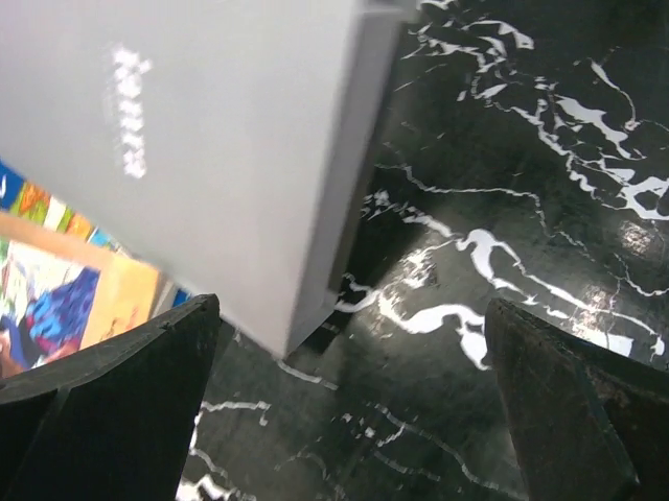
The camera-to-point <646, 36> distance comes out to 8.9 inches.
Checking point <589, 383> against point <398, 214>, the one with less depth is point <589, 383>.
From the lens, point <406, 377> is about 8.9 inches away.
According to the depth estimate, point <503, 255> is 8.9 inches from the camera.
